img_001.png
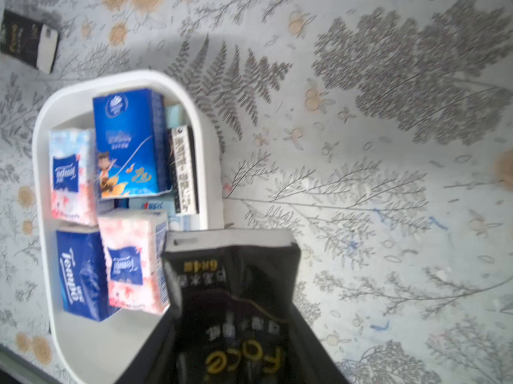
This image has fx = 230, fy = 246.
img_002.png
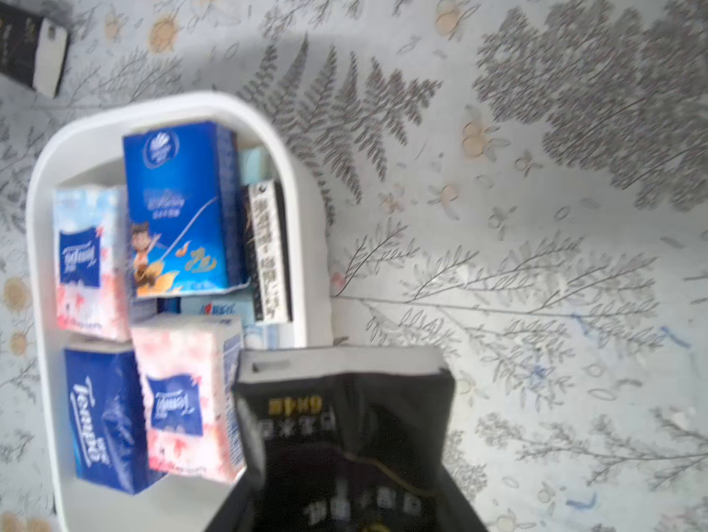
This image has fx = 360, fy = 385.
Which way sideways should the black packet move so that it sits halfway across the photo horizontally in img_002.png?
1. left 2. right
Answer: 2
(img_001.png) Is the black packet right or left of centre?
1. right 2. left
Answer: 2
